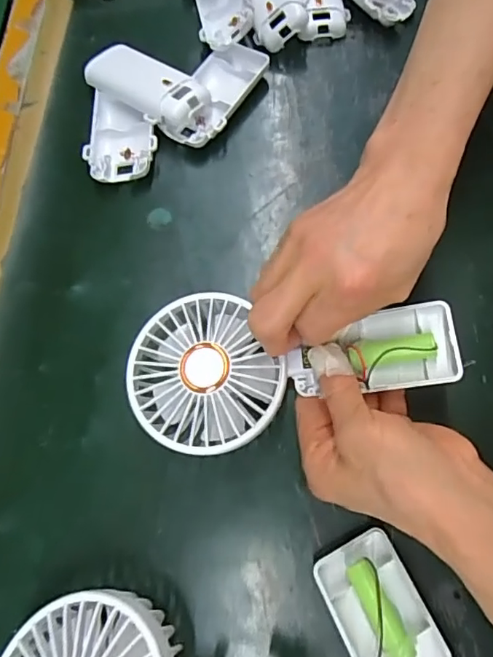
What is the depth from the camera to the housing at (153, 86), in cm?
37.6
